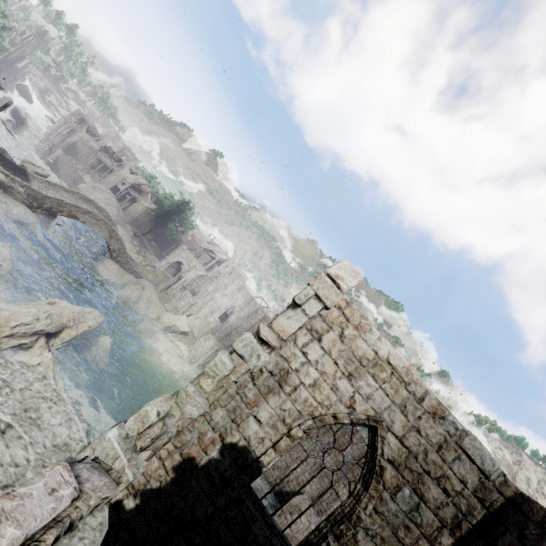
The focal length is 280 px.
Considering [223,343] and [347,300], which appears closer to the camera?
[347,300]

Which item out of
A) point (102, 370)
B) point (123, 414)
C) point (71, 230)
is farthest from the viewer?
point (71, 230)

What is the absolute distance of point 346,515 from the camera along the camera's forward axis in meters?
5.60

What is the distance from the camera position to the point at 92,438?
16.3 m

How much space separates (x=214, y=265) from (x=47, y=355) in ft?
150

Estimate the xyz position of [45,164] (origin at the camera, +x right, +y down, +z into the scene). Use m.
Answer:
(-42.25, -20.12, 52.96)

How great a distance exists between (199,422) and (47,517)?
433cm

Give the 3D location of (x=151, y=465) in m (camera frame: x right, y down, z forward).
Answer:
(-2.55, 4.04, 5.95)

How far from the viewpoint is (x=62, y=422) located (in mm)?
3111

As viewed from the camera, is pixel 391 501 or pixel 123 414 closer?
pixel 391 501

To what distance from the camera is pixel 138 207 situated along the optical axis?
6746 cm

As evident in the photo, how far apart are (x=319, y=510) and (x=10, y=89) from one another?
117 m

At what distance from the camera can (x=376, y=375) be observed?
6.07 metres

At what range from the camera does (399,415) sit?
589cm

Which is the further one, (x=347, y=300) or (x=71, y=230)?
(x=71, y=230)

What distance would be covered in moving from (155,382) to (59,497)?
27.1 meters

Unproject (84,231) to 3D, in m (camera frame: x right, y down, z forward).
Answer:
(-26.73, -5.85, 40.32)

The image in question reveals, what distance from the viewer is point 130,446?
3.06 m

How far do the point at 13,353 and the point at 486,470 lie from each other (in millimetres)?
19395

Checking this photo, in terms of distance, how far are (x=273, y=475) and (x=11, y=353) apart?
23.5 m

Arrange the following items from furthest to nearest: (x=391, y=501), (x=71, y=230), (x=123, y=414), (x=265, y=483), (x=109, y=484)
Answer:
(x=71, y=230)
(x=265, y=483)
(x=123, y=414)
(x=391, y=501)
(x=109, y=484)

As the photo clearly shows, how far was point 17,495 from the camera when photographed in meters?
1.92

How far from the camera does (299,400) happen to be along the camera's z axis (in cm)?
605
